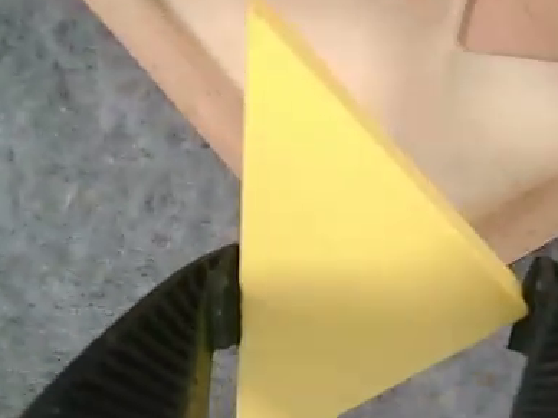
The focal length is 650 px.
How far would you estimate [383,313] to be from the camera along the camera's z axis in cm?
11.5

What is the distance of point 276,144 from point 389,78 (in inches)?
2.32

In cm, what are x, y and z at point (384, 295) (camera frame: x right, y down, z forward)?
(1.8, 1.5, 11.3)

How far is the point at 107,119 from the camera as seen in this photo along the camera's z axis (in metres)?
0.16

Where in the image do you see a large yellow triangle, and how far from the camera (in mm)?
[335, 280], 114 mm

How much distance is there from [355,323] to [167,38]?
7.4 centimetres

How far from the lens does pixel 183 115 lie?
15.7 cm

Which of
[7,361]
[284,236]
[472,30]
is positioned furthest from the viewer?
[7,361]

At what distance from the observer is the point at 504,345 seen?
0.630 feet

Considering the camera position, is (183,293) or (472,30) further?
(472,30)

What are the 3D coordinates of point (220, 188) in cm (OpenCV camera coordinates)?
(-1.5, -0.5, 16.7)

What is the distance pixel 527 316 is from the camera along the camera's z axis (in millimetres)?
109

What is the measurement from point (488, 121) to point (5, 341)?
0.471 ft

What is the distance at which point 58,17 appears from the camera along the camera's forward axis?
0.15m

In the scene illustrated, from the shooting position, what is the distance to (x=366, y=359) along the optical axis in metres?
0.12

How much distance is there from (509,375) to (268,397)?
0.10 m

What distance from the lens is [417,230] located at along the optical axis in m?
0.11

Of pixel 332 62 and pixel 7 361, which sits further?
pixel 7 361
